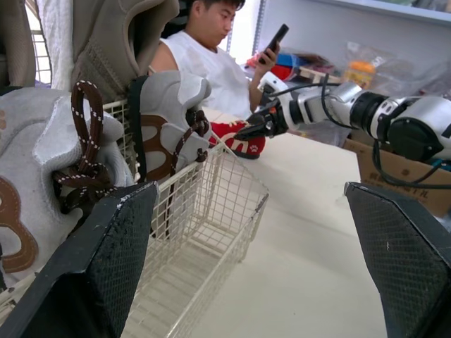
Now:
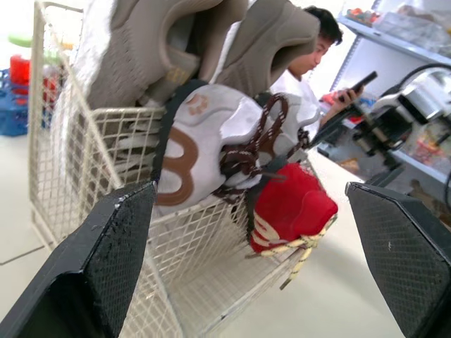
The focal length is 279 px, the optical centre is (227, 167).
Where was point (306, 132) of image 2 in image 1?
[200, 113]
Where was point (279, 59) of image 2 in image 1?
[145, 33]
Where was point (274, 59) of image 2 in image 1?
[135, 34]
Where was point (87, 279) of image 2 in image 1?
on the gripper
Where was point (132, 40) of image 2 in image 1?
out of view
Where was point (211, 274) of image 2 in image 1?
[147, 304]
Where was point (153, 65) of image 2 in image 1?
out of view
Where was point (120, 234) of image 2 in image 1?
on the gripper
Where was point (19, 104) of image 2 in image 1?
out of view
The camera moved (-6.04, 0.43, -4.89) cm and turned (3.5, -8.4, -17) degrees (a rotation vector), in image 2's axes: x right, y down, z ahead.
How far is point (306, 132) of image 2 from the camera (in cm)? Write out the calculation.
Same point in image 1: (200, 113)
Lens distortion: small
Corrected for the turn = (200, 113) rotated by (-3.5, 8.4, 17) degrees = (255, 131)
Disparity in x = 255 - 306 = -51 px
Pixels from centre = 255 - 227 = 28 px
Depth = (focal length × move right - pixels from centre × move ahead) / disparity = (279 × (-6.04) - 28 × (-4.89)) / (-51) = (-1685.16 - (-136.92)) / (-51) = -1548.24 / (-51) = 30.4 cm
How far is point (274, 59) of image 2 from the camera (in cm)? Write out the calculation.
Same point in image 1: (135, 34)
Lens distortion: small
Corrected for the turn = (135, 34) rotated by (-3.5, 8.4, 17) degrees = (217, 43)
Disparity in x = 217 - 274 = -57 px
Pixels from centre = 217 - 227 = -10 px
Depth = (focal length × move right - pixels from centre × move ahead) / disparity = (279 × (-6.04) - (-10) × (-4.89)) / (-57) = (-1685.16 - 48.9) / (-57) = -1734.06 / (-57) = 30.4 cm
